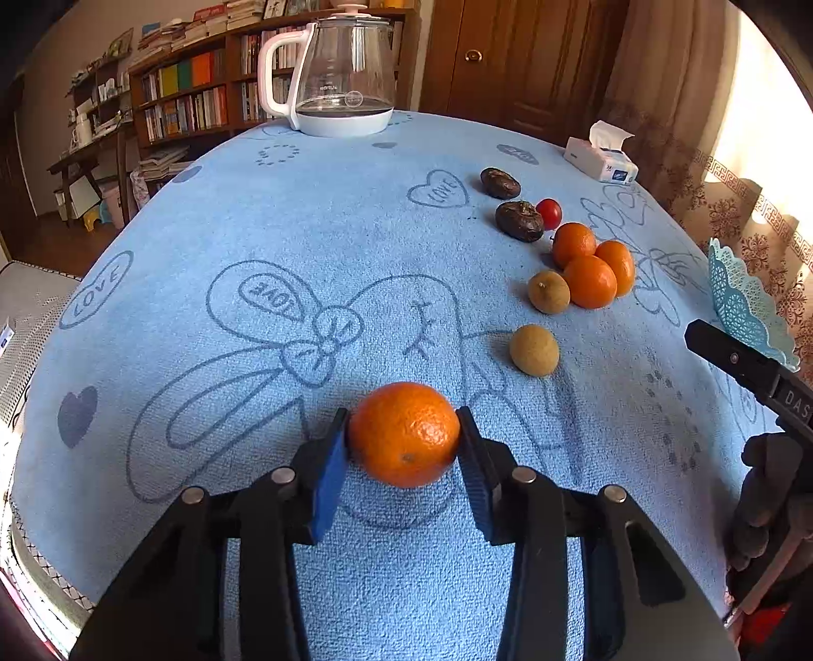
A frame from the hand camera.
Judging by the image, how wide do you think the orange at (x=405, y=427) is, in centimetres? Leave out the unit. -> 3.8
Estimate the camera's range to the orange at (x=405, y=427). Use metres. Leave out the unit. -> 0.097
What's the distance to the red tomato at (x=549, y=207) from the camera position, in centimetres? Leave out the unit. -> 24.0
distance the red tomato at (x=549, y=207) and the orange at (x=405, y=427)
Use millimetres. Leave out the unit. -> 240
